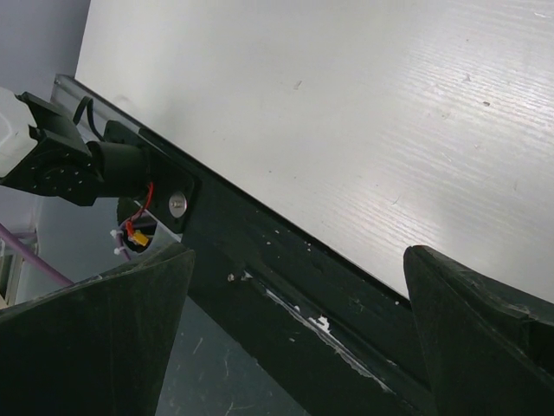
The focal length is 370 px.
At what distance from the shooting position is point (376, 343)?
0.925 ft

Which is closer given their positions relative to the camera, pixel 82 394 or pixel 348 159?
pixel 82 394

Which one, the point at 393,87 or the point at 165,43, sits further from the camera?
the point at 165,43

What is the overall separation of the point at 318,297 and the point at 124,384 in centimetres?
23.2

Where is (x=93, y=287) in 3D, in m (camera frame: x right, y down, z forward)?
(-0.046, 0.020, 0.098)

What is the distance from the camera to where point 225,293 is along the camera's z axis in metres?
0.383

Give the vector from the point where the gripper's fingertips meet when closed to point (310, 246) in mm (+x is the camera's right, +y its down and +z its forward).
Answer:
(21, 15, 171)

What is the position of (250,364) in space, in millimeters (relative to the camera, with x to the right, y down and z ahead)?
(-25, 151, 363)

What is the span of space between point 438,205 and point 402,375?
128 mm

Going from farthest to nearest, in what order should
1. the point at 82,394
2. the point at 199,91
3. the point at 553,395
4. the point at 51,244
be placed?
the point at 51,244 → the point at 199,91 → the point at 82,394 → the point at 553,395

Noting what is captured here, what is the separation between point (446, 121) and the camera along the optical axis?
9.73 inches

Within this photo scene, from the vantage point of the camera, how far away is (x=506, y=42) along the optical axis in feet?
0.731

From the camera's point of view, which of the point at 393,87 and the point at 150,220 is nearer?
the point at 393,87

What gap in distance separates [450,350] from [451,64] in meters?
0.210

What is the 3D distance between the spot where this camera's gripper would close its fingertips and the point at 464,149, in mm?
159

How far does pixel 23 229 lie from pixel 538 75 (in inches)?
30.08

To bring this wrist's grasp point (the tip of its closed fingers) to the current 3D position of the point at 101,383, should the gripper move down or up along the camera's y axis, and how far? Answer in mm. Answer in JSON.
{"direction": "down", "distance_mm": 22}

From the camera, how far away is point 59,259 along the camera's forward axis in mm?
629

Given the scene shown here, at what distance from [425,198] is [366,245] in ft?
0.191

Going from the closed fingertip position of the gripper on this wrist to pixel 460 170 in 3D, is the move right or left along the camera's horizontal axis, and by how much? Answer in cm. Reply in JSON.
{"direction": "right", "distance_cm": 11.5}

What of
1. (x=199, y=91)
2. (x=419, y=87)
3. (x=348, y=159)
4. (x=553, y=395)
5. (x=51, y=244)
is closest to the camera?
(x=553, y=395)

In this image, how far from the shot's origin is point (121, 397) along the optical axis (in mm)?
97

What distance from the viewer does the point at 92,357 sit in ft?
0.275

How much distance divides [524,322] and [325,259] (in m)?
0.243

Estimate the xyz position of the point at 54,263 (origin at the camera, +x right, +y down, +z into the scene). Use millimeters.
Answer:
(-365, 92, 638)

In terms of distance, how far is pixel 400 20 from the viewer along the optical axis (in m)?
0.267

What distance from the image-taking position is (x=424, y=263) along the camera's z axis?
0.405 ft
